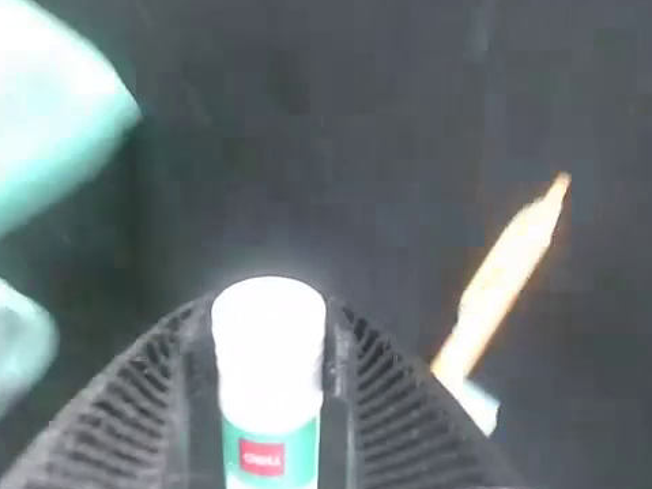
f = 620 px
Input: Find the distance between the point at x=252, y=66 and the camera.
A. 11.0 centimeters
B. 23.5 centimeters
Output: B
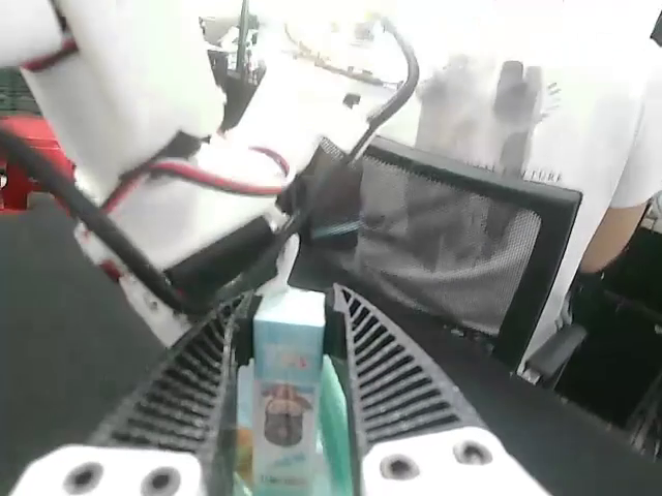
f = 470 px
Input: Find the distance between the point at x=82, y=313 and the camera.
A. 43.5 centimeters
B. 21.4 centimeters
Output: A
